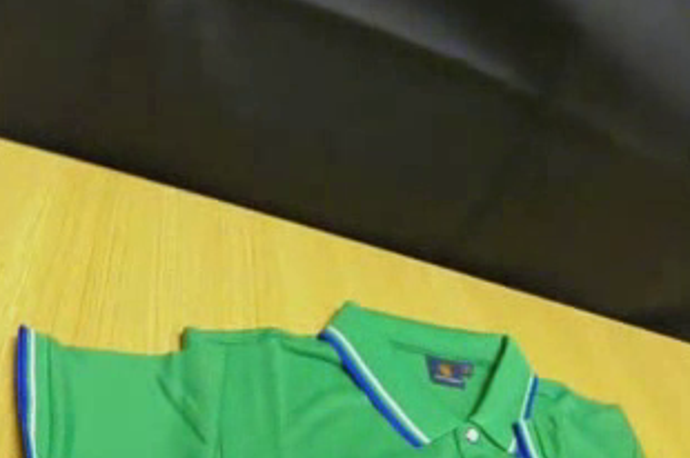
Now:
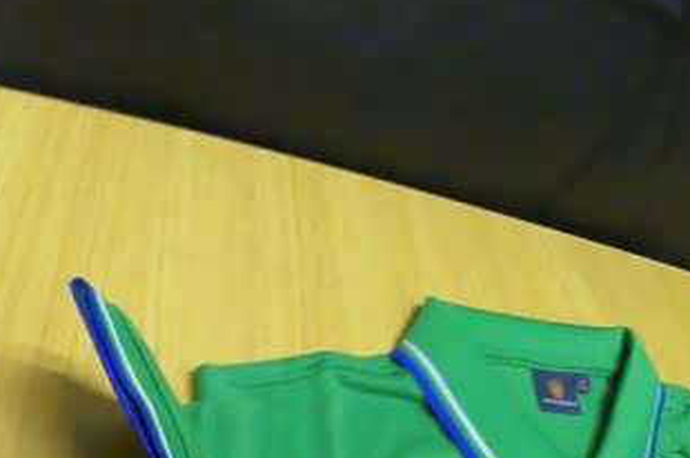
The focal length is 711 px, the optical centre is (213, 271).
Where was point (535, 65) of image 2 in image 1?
[430, 141]
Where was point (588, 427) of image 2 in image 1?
[471, 396]
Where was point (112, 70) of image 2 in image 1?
[121, 140]
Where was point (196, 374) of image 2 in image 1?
[183, 334]
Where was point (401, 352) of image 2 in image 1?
[326, 333]
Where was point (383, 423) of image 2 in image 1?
[312, 374]
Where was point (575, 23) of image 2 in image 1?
[459, 108]
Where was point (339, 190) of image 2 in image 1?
[284, 233]
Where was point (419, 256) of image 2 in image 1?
[344, 283]
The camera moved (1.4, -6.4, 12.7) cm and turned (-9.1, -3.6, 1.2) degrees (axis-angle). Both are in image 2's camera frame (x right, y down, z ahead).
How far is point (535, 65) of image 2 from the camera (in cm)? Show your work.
Match in image 1: (430, 141)
Lens distortion: too large to triangulate
Estimated depth ≈ 34.2 cm
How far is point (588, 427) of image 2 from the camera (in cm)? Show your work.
Match in image 1: (471, 396)
Lens distortion: too large to triangulate
Estimated depth ≈ 29.9 cm
